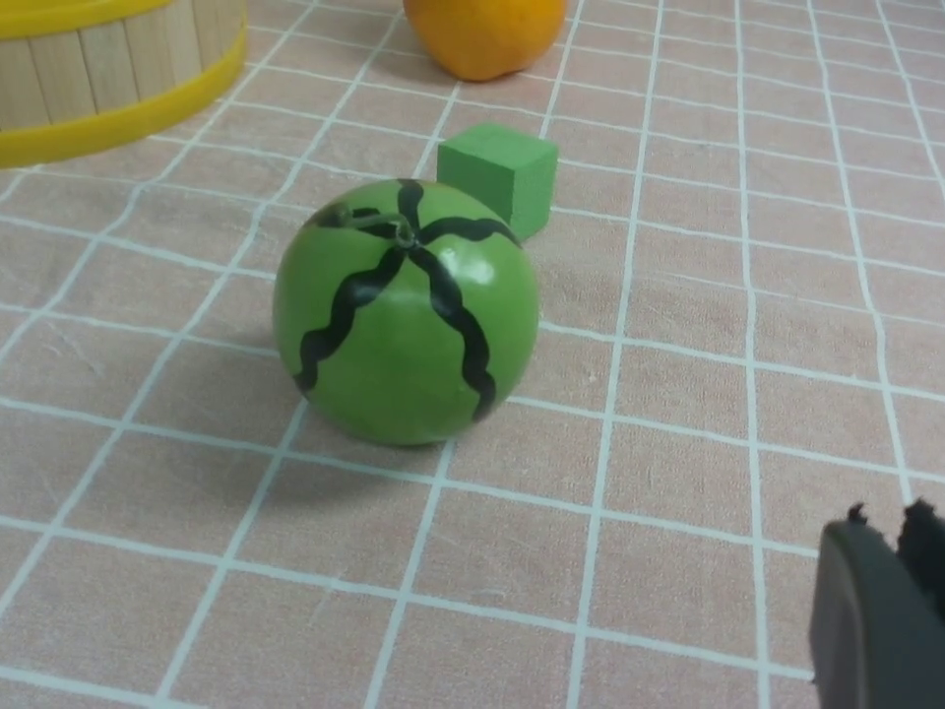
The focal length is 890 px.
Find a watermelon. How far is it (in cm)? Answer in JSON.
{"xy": [406, 311], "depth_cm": 22.5}
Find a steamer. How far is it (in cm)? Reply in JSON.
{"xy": [34, 90], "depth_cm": 34.9}
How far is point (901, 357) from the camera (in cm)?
33.3
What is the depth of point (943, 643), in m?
0.084
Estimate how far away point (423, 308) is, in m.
0.226
